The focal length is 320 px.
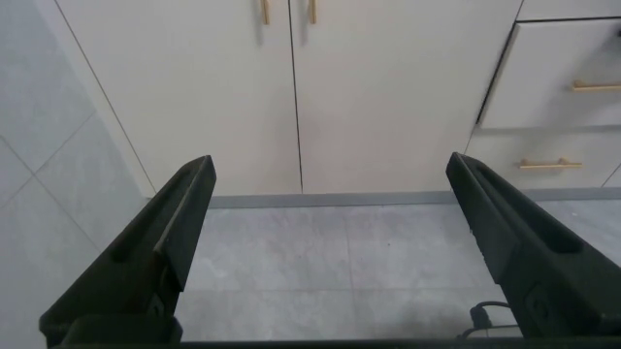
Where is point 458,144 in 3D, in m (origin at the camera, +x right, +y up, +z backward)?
(0.371, 0.083, -0.788)

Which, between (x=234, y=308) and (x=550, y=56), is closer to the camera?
(x=550, y=56)

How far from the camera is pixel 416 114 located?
0.72 meters

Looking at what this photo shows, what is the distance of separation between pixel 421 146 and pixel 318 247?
1.291 ft

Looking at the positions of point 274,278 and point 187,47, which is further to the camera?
point 274,278

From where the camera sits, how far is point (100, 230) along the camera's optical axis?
2.257 feet

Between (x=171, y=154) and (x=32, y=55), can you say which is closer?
(x=32, y=55)

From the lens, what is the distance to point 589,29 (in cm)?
60.2

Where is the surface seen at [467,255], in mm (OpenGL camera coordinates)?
(433, -212, -867)

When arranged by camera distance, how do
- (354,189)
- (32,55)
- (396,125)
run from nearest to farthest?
(32,55), (396,125), (354,189)

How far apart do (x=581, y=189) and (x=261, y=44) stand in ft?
3.44

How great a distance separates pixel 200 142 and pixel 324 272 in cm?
46.3

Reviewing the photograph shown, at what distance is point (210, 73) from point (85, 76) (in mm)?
250

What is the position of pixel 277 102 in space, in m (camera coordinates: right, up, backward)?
(-0.069, 0.166, -0.692)

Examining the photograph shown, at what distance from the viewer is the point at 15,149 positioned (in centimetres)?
49.5

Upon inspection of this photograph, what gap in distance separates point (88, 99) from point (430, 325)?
2.999 feet

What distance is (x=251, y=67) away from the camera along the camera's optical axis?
0.63 metres

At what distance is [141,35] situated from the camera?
584mm

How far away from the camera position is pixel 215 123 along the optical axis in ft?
2.38

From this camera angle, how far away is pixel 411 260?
865 millimetres

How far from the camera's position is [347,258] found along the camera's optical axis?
0.88 m

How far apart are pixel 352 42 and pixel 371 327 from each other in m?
0.63

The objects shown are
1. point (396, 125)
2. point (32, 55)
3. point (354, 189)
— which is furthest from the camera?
point (354, 189)
